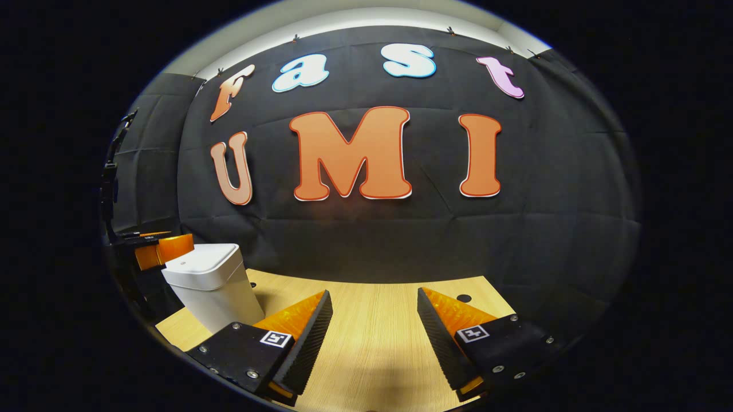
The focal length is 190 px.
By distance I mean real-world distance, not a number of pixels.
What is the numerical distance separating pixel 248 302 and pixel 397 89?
0.765 m

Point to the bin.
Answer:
(211,282)

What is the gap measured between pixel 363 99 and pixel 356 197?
1.058 feet

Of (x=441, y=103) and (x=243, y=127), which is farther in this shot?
(x=243, y=127)

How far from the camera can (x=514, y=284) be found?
530 millimetres

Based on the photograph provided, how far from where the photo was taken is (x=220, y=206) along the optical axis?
1.883 feet

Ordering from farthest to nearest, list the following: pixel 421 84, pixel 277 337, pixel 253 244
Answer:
pixel 253 244 > pixel 421 84 > pixel 277 337

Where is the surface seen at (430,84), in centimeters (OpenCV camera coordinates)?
(18.8, -42.3, 39.0)

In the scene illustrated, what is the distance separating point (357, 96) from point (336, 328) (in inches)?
28.73

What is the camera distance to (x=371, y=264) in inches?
22.65

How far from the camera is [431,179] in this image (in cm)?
46.0

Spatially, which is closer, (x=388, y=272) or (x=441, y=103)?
(x=441, y=103)

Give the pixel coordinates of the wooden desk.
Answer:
(372, 355)

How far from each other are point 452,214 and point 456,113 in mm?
337

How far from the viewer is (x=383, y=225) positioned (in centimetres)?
51.9

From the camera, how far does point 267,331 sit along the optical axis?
0.224ft

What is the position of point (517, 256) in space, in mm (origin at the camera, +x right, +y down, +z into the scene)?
(572, 196, 501)

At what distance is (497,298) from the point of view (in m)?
0.412

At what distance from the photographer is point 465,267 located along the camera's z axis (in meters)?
0.549
